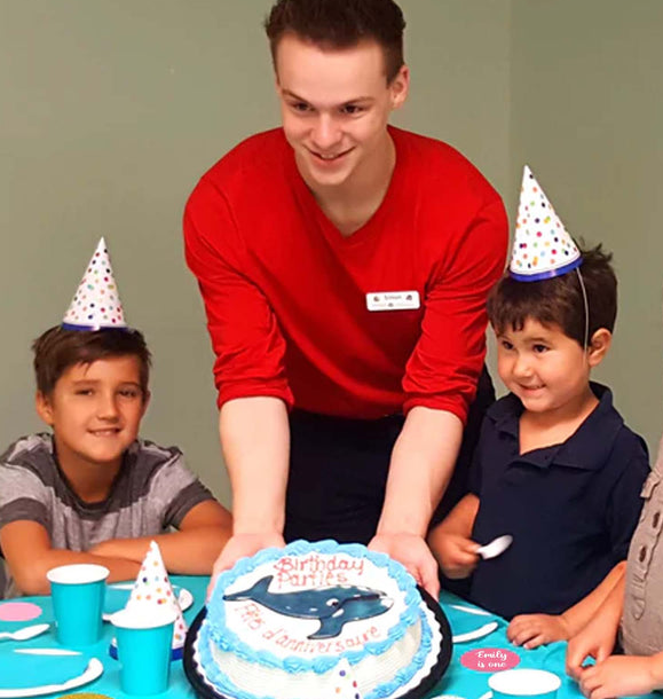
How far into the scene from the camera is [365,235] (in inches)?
84.8

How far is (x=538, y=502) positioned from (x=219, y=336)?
1.89ft

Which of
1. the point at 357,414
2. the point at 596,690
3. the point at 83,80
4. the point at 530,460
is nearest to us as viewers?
the point at 596,690

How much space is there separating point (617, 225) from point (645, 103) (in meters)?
0.32

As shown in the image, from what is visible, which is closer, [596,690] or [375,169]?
[596,690]

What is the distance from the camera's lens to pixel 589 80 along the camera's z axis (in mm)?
3511

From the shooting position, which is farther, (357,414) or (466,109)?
(466,109)

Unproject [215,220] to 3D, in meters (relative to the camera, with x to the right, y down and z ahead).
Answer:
(-0.19, -0.21, 2.16)

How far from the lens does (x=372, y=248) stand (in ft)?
7.05

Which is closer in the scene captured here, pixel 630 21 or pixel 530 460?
pixel 530 460

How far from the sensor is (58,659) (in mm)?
1713

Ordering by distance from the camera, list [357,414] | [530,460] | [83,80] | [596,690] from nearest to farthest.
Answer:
[596,690]
[530,460]
[357,414]
[83,80]

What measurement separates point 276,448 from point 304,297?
0.30m

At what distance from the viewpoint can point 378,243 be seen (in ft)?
7.03

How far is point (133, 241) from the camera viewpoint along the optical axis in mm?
3413

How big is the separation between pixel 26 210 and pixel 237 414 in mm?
1442

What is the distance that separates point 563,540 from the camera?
197 centimetres

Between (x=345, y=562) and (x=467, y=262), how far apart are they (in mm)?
636

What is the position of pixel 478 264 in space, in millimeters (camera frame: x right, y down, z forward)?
(234, -136, 2116)

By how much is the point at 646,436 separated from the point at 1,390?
1.63 meters

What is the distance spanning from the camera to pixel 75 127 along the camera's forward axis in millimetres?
3318

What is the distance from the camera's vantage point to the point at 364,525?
2451 mm

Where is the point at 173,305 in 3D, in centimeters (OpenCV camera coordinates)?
(-41, -11, 347)
